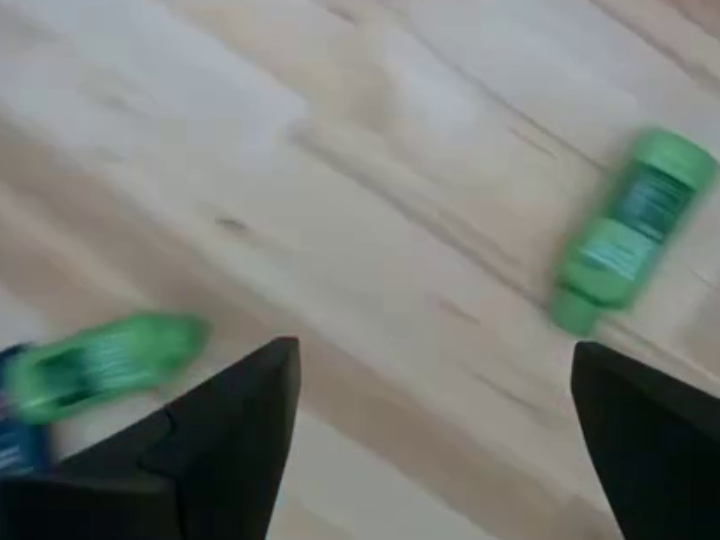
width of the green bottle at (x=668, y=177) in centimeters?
3.1 cm
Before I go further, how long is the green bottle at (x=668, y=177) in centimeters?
10.1 cm
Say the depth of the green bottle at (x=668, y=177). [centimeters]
24.9 cm
